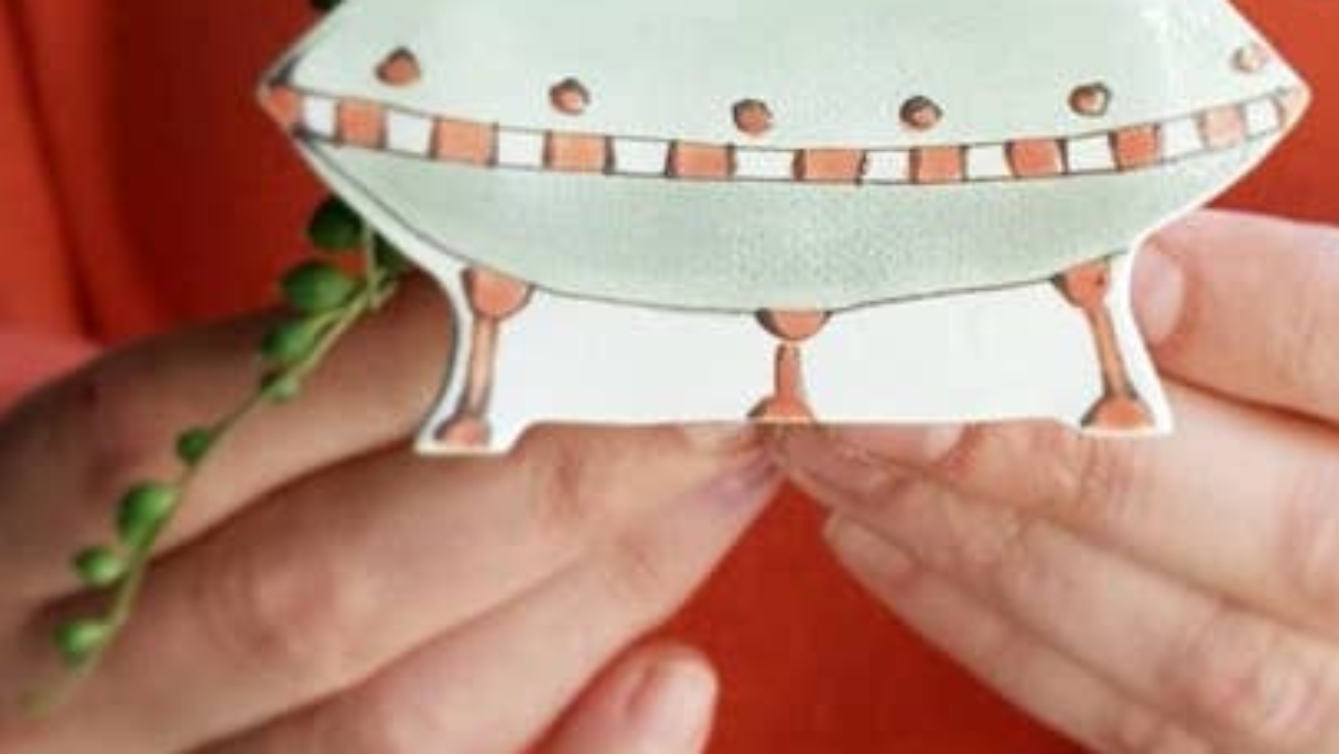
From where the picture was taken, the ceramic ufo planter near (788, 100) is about 41.8 centimetres away.
